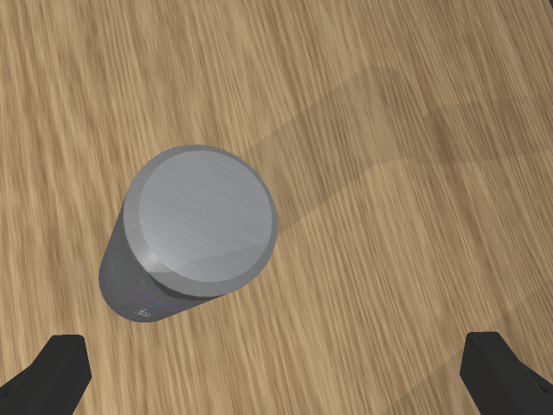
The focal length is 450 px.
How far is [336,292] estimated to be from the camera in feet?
1.026

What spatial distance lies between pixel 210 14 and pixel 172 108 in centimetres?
9.0

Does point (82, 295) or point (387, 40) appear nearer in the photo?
point (82, 295)

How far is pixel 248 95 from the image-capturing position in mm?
331

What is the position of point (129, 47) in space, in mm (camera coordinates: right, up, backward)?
(-100, 109, -302)

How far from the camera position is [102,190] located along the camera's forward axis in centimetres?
26.7

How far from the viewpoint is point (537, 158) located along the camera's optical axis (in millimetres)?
454

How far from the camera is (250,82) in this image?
335 millimetres

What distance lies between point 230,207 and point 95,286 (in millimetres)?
139

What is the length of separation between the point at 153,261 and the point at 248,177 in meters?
0.044

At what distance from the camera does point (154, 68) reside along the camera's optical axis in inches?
12.01

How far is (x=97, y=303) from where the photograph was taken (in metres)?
0.248

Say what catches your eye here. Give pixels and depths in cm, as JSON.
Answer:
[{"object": "can", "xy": [187, 233], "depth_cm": 14.2}]

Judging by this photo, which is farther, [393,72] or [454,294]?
[393,72]

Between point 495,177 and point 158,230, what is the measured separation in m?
0.373

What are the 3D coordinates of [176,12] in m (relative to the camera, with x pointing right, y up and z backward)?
(-0.073, 0.142, -0.326)

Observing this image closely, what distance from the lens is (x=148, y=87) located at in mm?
299

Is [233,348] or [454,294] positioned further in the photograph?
[454,294]
